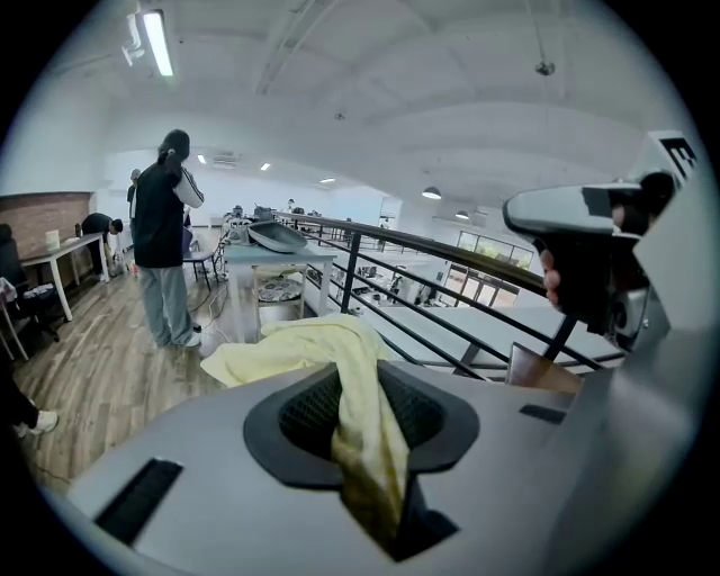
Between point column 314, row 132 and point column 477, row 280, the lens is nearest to point column 314, row 132.
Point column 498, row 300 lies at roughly 5.9 metres from the camera.
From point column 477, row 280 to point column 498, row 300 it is 1.3 metres.
